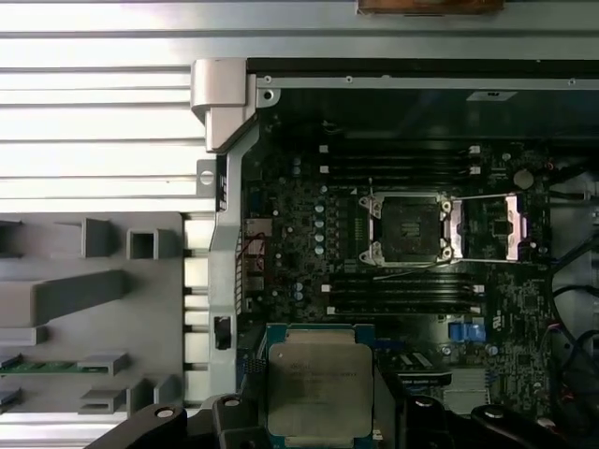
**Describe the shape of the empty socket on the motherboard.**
The socket is roughly square.

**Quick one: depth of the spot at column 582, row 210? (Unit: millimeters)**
386 millimetres

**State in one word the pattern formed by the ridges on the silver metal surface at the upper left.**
Stripes

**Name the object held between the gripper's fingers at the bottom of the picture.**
It is a computer processor chip.

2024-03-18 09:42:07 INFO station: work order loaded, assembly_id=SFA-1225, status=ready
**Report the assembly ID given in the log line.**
SFA-1225

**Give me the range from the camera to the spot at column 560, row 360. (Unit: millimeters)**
376 millimetres

